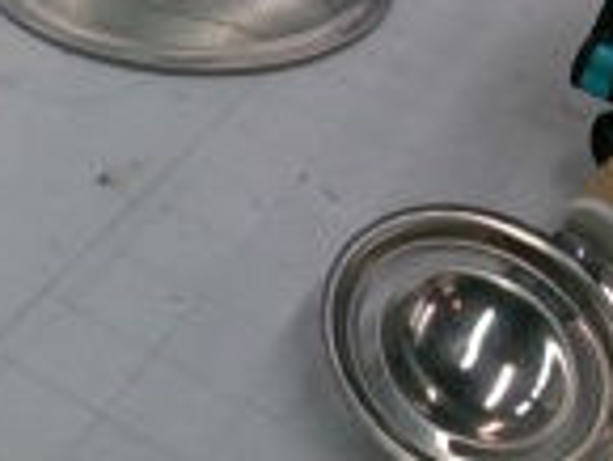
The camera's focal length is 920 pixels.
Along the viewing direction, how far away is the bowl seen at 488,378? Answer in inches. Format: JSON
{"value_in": 7.9}

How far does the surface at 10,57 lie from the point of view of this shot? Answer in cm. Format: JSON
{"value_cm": 27.0}

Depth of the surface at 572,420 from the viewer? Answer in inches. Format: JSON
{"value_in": 7.7}

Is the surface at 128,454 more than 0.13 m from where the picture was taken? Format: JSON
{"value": true}

